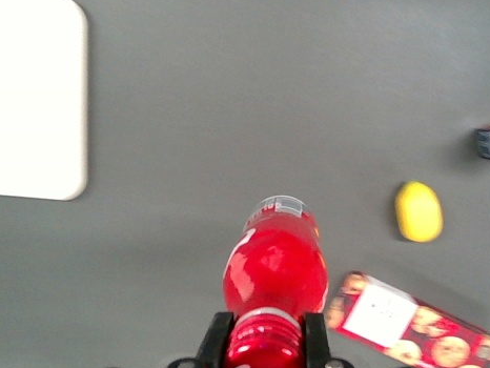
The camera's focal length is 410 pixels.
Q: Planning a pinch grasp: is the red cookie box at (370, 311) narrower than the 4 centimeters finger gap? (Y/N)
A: N
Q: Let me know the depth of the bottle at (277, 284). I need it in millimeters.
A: About 175 millimeters
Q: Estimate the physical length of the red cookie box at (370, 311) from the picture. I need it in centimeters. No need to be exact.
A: About 25 centimeters
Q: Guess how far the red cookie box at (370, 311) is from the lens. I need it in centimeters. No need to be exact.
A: About 56 centimeters
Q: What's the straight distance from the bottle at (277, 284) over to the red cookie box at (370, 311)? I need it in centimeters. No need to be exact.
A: About 42 centimeters
